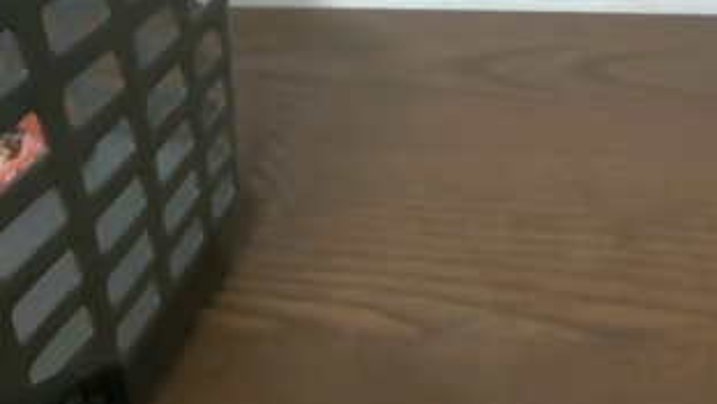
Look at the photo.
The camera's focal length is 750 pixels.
Between point 685,317 and point 536,377, what's the distance?
A. 35 mm
B. 76 mm
-> B
Between point 49,56 and point 404,144, what's the distance?
A. 560 mm
B. 265 mm
-> B
Between point 619,395 and point 275,287, what's the distance?
A. 232 mm
B. 162 mm
-> B
Taking point 536,377 as the closer one, how much farther is point 245,84?
A. 226 mm
B. 120 mm
-> A
distance camera point 404,144
A. 154 mm
B. 90 mm
C. 450 mm
D. 263 mm
-> C
Point 275,287 — depth?
A. 532 mm
B. 363 mm
C. 248 mm
-> B
Which one is less deep in the scene, point 49,56 or point 685,317?
A. point 49,56
B. point 685,317
-> A
